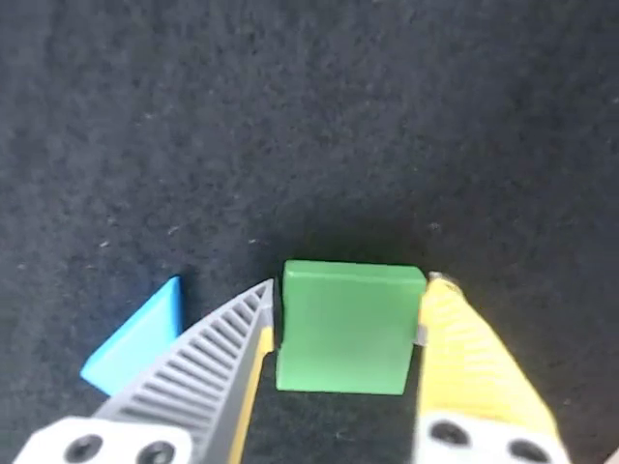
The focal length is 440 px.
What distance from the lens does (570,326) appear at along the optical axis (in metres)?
0.121

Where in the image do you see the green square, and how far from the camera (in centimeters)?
(343, 330), 10.5 centimeters

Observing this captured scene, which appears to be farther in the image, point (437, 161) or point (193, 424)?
point (437, 161)

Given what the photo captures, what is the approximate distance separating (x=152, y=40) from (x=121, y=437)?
74 mm

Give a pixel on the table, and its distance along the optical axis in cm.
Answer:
(289, 116), 9.6 cm

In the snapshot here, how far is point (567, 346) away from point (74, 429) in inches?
4.83

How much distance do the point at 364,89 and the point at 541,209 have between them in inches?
2.08

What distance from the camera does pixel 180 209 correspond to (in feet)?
0.336

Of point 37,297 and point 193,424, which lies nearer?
point 193,424

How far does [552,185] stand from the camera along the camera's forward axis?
4.12 inches

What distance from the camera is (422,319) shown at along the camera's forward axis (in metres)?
0.107

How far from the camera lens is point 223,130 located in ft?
0.315

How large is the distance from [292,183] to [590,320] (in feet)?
0.297

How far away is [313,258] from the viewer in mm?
110

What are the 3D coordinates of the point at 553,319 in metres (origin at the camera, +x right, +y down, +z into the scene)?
(0.069, 0.025, 0.120)

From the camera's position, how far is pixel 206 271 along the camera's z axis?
0.108m

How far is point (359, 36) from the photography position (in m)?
0.090

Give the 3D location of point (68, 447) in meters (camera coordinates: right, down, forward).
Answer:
(-0.036, 0.035, 0.069)

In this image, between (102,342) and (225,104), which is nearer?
(225,104)
